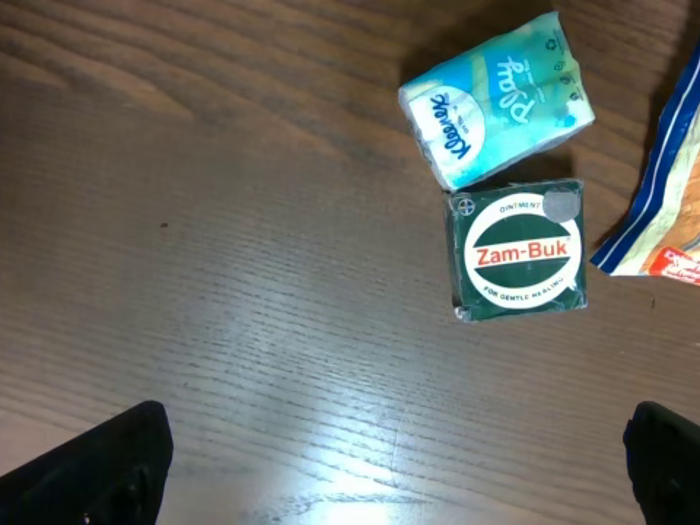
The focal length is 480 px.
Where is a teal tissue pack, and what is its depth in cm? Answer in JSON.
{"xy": [496, 104], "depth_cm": 20.2}
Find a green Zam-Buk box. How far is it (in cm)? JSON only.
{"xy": [512, 225], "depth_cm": 22.2}
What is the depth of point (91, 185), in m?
0.234
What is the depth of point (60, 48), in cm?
22.1
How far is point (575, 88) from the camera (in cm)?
20.5
